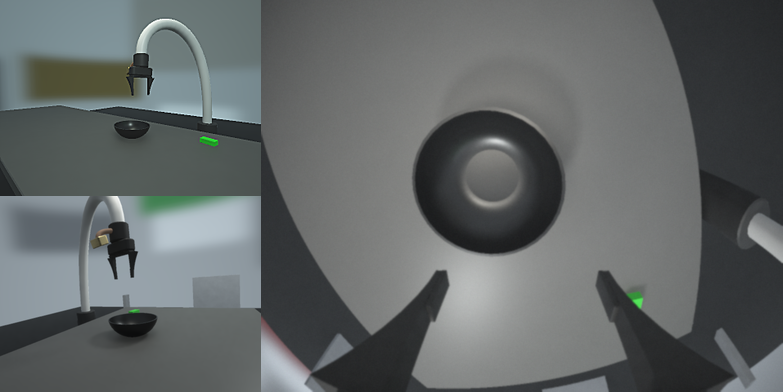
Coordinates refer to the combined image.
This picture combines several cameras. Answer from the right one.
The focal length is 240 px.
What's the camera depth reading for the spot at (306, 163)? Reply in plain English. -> By my estimate, the spot at (306, 163) is 25.8 cm from the camera.
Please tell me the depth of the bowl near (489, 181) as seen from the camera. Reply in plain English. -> Along the camera's viewing axis, the bowl near (489, 181) is 25.9 cm out.
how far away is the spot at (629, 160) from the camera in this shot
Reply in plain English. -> The camera sees the spot at (629, 160) at a depth of 25.2 cm.
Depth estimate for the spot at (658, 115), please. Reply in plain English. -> The estimated depth of the spot at (658, 115) from the camera is 23.3 cm.
